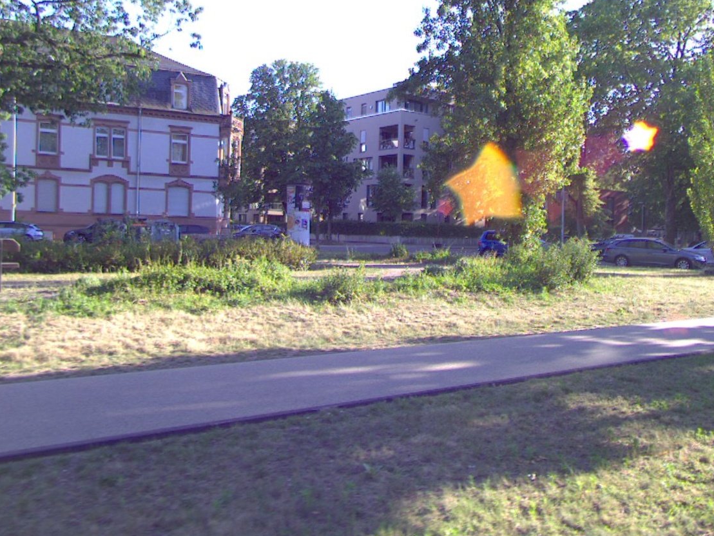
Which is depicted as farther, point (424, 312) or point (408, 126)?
point (408, 126)

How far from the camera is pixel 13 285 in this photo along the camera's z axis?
402 inches

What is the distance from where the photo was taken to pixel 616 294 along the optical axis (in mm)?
13348

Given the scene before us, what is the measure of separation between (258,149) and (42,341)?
7134 centimetres

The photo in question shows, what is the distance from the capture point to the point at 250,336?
759 centimetres

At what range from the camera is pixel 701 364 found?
288 inches

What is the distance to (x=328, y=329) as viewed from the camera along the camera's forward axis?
27.3 ft

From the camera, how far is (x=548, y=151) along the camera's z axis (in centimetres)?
2253

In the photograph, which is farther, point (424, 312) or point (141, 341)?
point (424, 312)

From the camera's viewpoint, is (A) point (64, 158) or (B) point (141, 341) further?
(A) point (64, 158)

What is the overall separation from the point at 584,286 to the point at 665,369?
7.64 m

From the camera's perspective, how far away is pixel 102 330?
730cm

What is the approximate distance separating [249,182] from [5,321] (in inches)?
2820

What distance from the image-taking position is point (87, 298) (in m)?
8.51

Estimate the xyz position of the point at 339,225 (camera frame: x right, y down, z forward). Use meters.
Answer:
(-1.83, -4.09, 63.49)

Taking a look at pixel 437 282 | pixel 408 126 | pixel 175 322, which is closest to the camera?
pixel 175 322

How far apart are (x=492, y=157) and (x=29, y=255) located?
1512cm

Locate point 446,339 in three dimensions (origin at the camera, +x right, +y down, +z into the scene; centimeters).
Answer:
(109, 83, 777)

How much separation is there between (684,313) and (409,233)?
153 ft

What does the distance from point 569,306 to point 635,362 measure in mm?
4696

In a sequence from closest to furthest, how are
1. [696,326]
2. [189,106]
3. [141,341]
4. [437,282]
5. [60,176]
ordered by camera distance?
1. [141,341]
2. [696,326]
3. [437,282]
4. [60,176]
5. [189,106]

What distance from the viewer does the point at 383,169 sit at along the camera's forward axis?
60.4 meters

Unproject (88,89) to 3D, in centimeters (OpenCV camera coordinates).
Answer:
(-1299, -830, 3005)
